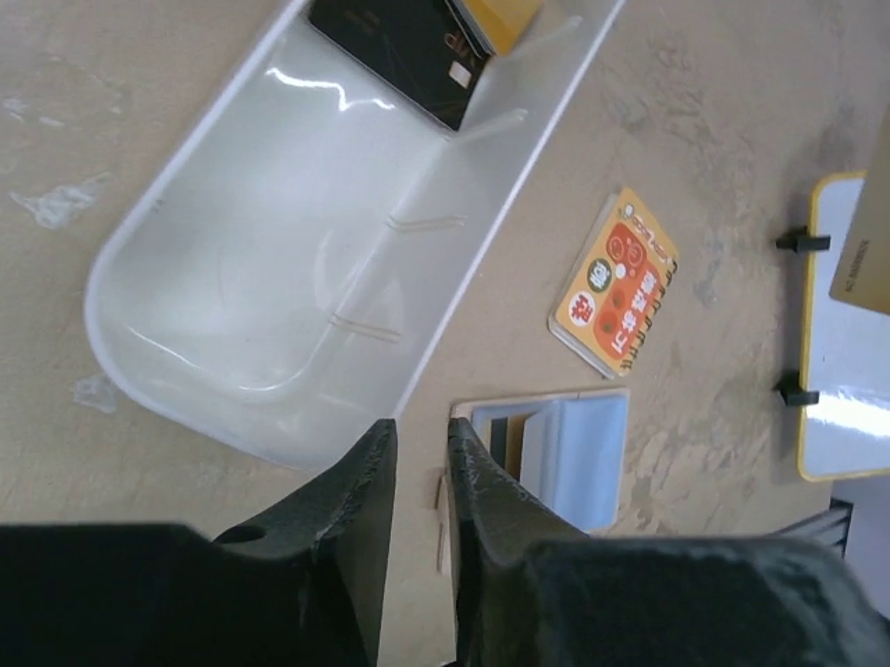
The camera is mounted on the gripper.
Measured along the approach axis, the fingertips are short of the black card near (x=412, y=42) by 19 cm.
Right now, the long white bin near (x=273, y=295) is 12 cm from the gripper tips.
